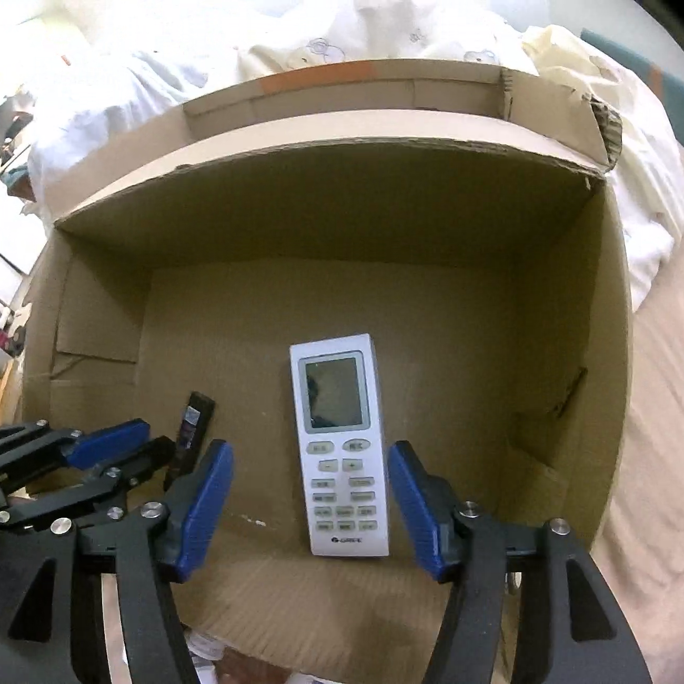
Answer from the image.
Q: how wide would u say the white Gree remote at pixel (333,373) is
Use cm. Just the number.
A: 4.4
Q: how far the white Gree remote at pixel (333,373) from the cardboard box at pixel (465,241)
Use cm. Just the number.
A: 9.4
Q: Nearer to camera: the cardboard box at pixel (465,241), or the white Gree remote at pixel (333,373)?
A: cardboard box
